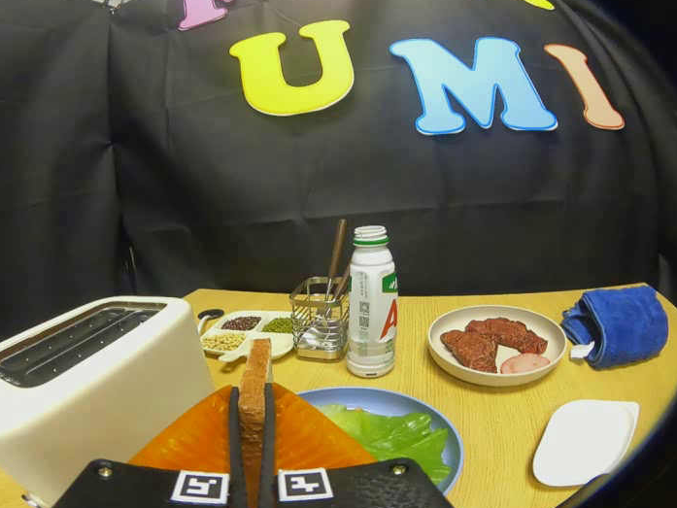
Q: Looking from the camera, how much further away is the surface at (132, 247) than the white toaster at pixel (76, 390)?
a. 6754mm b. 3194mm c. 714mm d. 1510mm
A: c.
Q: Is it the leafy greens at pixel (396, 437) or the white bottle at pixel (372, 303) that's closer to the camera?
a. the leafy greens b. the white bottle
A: a.
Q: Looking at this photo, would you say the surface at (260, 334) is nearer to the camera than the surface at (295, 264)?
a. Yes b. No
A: a.
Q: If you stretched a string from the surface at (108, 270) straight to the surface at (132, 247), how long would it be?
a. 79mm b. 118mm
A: b.
